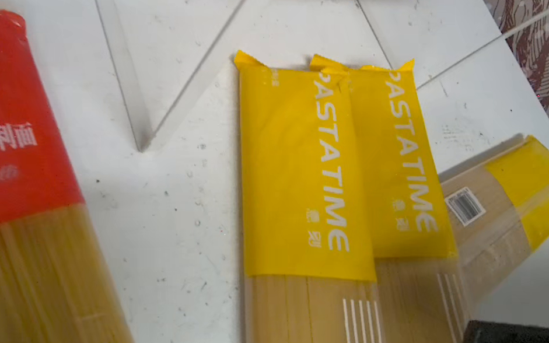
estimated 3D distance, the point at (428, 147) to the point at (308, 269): 14.5 cm.
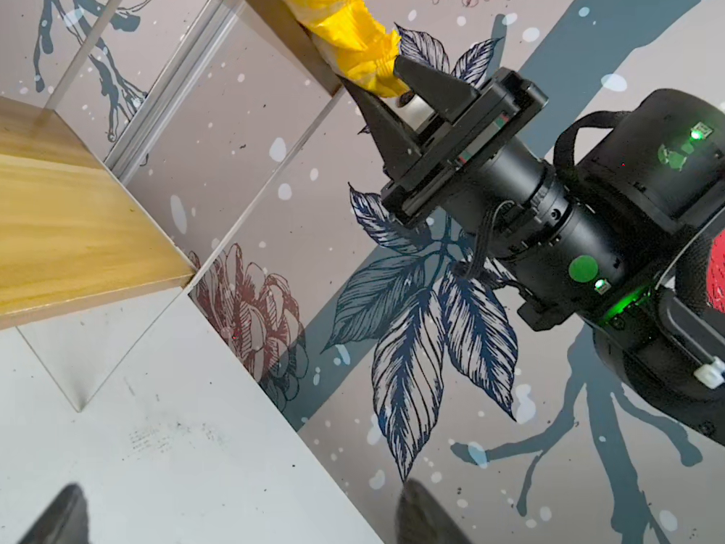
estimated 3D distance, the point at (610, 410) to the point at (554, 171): 41.7 cm.
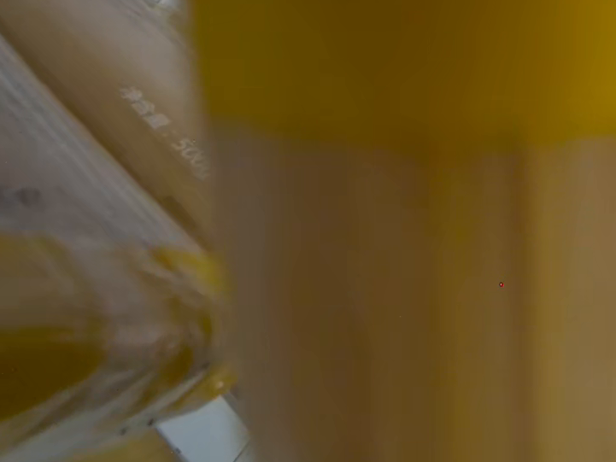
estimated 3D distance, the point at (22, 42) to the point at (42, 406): 10.9 cm.
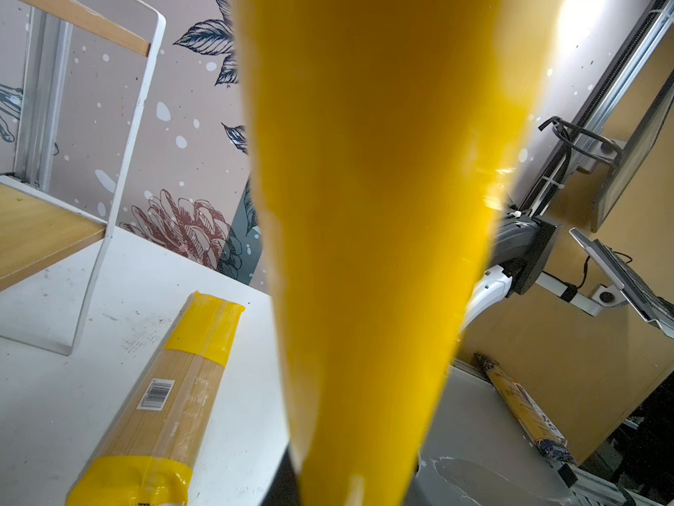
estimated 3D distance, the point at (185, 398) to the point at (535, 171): 75.3 cm.
